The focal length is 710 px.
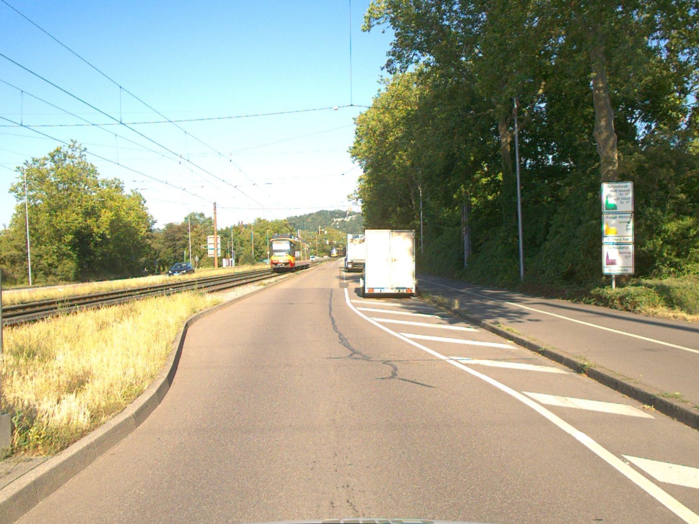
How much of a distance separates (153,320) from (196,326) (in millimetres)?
1993

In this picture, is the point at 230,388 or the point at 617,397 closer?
the point at 617,397

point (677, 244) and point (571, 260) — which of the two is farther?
point (571, 260)

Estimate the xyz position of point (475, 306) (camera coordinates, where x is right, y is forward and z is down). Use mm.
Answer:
(3550, 19832, 1196)

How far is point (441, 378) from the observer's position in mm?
8978

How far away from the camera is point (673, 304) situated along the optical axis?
16.0 metres

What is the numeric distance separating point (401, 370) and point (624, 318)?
24.0 ft

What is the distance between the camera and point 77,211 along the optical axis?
7310 centimetres

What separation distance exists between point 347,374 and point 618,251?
38.0ft

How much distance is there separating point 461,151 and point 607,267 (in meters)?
17.6

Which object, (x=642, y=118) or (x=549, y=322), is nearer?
(x=549, y=322)

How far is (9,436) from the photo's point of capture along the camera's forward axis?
16.2 ft

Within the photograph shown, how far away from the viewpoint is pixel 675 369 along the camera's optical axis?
8.72 meters

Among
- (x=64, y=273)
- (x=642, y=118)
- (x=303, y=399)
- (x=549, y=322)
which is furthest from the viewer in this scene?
(x=64, y=273)

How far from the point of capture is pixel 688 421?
6.67 meters

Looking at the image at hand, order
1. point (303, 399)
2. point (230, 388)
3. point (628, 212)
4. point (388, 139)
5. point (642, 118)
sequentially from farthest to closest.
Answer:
point (388, 139), point (642, 118), point (628, 212), point (230, 388), point (303, 399)

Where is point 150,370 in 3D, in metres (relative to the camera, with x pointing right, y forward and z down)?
(-2.39, 8.44, 1.24)

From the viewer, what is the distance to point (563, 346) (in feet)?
36.5

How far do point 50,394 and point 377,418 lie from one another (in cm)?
318

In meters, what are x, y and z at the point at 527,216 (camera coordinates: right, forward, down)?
(8.14, 32.29, -1.97)

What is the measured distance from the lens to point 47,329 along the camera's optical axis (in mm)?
11269

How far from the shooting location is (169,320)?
14.5 meters

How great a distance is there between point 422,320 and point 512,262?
13.3 metres
